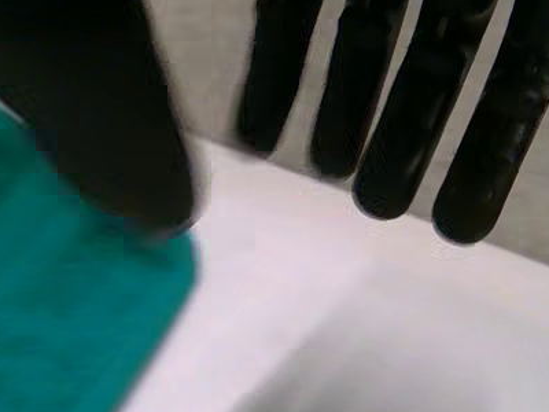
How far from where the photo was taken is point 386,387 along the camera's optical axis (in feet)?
0.82

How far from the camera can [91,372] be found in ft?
0.69

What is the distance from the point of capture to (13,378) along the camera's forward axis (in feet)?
0.66

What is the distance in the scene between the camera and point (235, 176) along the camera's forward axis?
550 mm

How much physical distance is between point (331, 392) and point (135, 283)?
0.11 meters

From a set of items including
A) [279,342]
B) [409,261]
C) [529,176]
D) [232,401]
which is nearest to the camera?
[232,401]

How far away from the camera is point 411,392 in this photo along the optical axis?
251mm

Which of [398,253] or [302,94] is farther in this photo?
[302,94]

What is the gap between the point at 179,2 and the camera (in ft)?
2.21

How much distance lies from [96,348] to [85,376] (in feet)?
0.06

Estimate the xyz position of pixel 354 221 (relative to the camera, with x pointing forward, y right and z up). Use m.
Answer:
(0.494, 0.074, -0.015)

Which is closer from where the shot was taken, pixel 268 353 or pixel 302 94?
pixel 268 353

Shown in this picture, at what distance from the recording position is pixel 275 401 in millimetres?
222

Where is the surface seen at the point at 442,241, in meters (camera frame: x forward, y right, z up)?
(0.506, 0.159, -0.033)

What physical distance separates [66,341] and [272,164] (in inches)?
17.44

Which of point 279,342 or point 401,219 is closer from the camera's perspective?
point 279,342

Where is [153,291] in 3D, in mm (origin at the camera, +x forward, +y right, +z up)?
(276, -62, -44)

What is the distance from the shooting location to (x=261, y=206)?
0.47m

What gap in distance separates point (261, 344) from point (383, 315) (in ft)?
0.31

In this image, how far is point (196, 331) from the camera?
25.8cm

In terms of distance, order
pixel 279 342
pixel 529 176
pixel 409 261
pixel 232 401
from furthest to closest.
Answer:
pixel 529 176, pixel 409 261, pixel 279 342, pixel 232 401

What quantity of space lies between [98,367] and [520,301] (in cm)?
32.4

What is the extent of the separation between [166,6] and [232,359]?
21.65 inches
